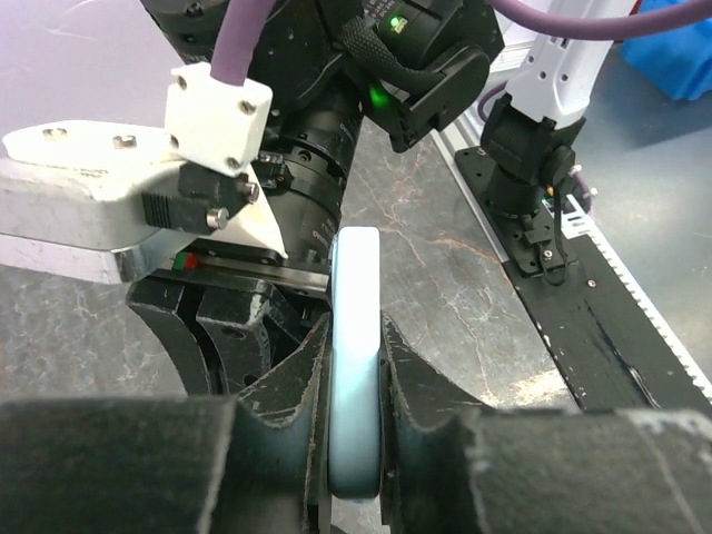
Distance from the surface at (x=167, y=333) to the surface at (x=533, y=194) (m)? 0.418 m
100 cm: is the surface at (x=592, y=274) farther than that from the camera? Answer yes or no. no
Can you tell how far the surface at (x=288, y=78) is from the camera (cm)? 16.6 cm
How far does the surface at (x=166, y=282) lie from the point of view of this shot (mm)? 149 mm
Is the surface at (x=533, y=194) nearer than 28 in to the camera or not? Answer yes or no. yes
